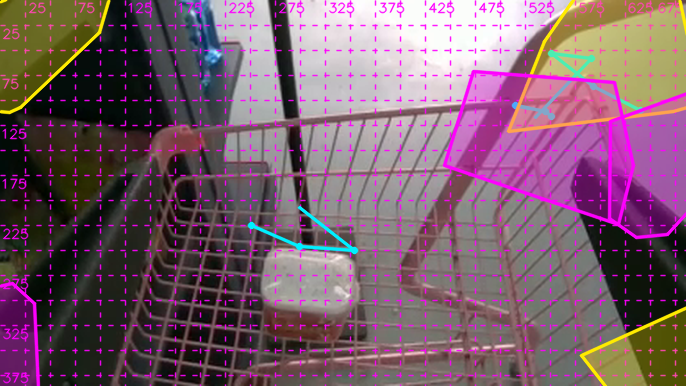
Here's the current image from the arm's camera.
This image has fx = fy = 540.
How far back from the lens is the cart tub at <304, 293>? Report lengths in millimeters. roughly 491 millimeters
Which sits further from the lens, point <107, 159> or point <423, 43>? point <423, 43>
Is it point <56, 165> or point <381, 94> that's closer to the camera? point <56, 165>
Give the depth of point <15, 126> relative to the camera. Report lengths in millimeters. roughly 630 millimeters
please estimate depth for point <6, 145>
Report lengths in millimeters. roughly 652 millimeters
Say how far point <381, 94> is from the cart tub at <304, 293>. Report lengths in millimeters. roughly 1412 millimeters
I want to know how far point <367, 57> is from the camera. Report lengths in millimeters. roughly 1933 millimeters
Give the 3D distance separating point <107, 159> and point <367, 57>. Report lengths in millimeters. roughly 1434 millimeters
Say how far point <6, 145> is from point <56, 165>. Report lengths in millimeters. roughly 81 millimeters
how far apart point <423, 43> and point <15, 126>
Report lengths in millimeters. roughly 1596 millimeters
